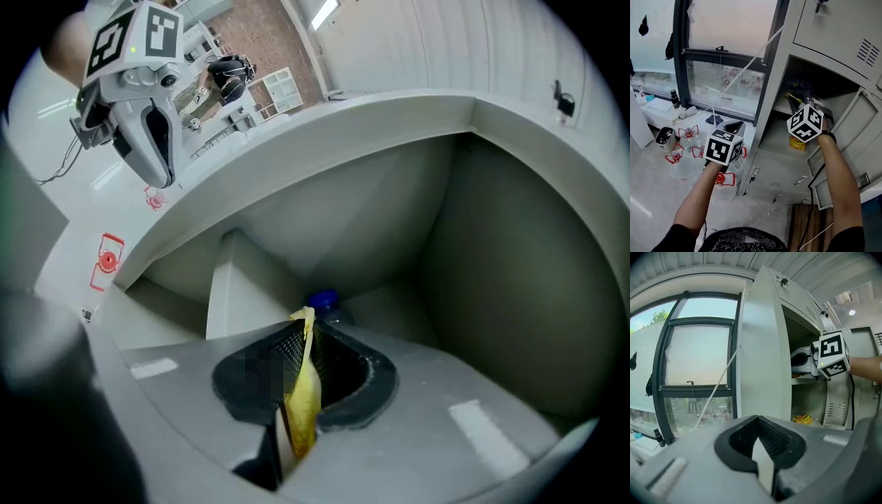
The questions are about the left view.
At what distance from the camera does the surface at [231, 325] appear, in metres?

0.082 m

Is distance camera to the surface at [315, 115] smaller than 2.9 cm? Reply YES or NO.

NO

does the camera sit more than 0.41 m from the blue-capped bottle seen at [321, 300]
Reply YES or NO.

NO

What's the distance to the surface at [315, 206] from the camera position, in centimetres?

13.1 cm

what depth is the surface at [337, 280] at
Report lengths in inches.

10.5 in

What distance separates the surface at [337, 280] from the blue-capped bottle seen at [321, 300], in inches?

3.1 in

